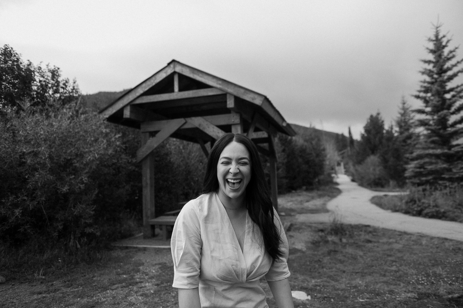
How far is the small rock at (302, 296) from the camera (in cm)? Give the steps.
Edges: (291, 294), (311, 296)
True size ≈ 24.0 cm
Size in pixels = √((311 - 291)² + (296 - 294)²) = 20 px
Focal length ≈ 320 px
Distance from the camera = focal length · true size / size in pixels = 320 · 24.0 / 20 = 384.0 cm
